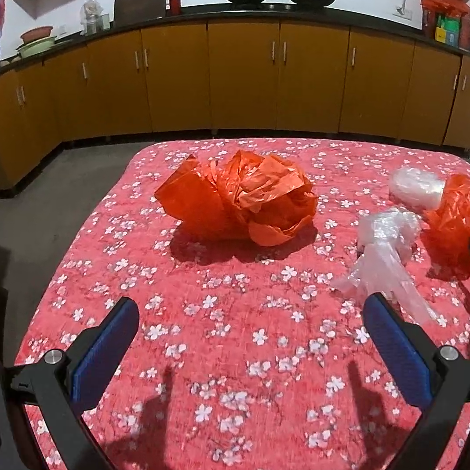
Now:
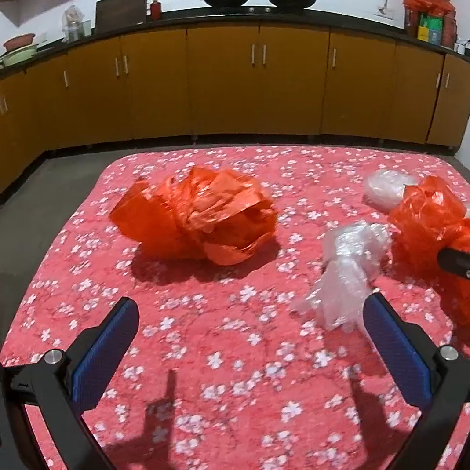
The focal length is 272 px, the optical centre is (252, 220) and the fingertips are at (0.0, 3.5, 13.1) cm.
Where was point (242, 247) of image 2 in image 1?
[285, 229]
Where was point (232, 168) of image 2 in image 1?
[270, 154]
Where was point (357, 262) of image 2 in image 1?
[392, 245]
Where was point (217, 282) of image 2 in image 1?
[258, 262]
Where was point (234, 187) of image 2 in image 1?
[279, 170]
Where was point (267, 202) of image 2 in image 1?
[309, 187]
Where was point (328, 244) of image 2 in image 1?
[363, 229]
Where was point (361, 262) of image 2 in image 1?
[396, 245]
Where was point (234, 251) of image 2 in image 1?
[278, 231]
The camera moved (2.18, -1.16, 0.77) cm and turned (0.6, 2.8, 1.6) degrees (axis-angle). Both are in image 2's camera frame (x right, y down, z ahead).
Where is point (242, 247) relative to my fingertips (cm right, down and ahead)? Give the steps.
Same point in image 1: (285, 229)
Lens distortion: small
With the camera's turn undone = (285, 229) rotated by (-0.6, -2.8, -1.6) degrees = (272, 231)
Shift in x = 272 - 242 = 30 px
Pixels from centre = 272 - 252 = 20 px
Depth = (focal length * move right - pixels from centre * move ahead) / shift = (272 * 2.18 - 20 * 0.77) / 30 = (592.96 - 15.4) / 30 = 577.56 / 30 = 19.3 cm
Right of the camera = (x - centre x) * depth / focal length = (242 - 252) * 19.3 / 272 = -0.7 cm
Down from the camera = (y - centre y) * depth / focal length = (247 - 220) * 19.3 / 272 = 1.9 cm
From the fingertips = (right, down, depth) - fingertips = (-0.7, 1.9, 19.3) - (0.0, 3.5, 13.1) = (-0.7, -1.6, 6.2) cm
Between the fingers? no
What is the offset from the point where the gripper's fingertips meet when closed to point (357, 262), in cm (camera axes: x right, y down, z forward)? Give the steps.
Same point in image 1: (392, 245)
Lens distortion: too large to triangulate
Depth by eye ~ 17.6 cm
Right of the camera ~ 7.2 cm
Down from the camera ~ 2.9 cm
From the fingertips = (right, down, depth) - fingertips = (7.2, 2.9, 17.6) - (0.0, 3.5, 13.1) = (7.2, -0.6, 4.5) cm
Between the fingers? no
